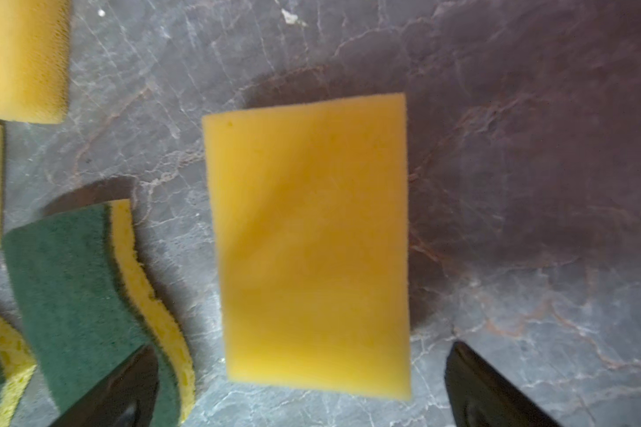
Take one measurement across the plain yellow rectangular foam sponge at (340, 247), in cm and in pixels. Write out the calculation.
Actual size ≈ 6.7 cm
Edges: (217, 250), (407, 246)
Size in pixels = √((407 - 217)² + (250 - 246)²) = 190 px
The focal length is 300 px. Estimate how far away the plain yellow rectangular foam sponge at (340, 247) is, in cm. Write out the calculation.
Depth = focal length × actual size / size in pixels = 300 × 6.7 / 190 = 10.6 cm
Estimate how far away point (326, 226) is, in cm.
10.0
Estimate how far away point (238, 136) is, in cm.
10.5
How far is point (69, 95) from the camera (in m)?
0.154
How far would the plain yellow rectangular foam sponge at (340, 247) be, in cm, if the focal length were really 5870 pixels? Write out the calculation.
Depth = focal length × actual size / size in pixels = 5870 × 6.7 / 190 = 207.0 cm
